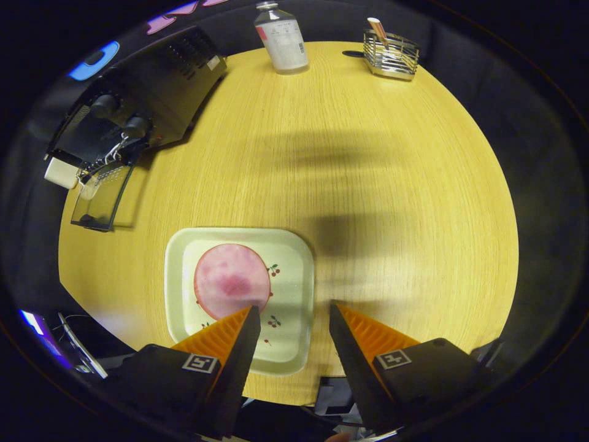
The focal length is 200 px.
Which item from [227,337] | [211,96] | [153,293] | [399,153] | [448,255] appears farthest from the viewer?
[211,96]

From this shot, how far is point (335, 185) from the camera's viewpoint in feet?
0.573

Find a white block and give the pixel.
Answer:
(61,172)

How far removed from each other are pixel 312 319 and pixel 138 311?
0.871 feet

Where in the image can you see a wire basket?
[390,54]

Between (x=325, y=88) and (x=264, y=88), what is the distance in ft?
0.307

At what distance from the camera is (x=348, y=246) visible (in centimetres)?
16.0

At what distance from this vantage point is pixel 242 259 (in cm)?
17.5

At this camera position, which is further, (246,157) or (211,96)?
(211,96)

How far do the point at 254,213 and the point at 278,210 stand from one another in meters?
0.024

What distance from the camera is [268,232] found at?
0.170 meters

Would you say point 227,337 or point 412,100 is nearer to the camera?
point 227,337

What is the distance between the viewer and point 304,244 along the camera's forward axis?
0.539ft

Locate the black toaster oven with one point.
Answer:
(150, 92)

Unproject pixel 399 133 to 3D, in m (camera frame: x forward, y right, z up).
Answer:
(0.170, 0.109, 0.105)

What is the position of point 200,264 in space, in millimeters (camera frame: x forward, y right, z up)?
(184, -95, -50)

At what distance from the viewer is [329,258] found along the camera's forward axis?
0.530ft

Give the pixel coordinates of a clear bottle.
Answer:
(281, 37)

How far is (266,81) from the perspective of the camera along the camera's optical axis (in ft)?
0.804

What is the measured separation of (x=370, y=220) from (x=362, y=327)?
0.317 ft

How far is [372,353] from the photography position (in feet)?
0.236

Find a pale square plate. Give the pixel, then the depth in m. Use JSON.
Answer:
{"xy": [294, 264], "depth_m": 0.166}
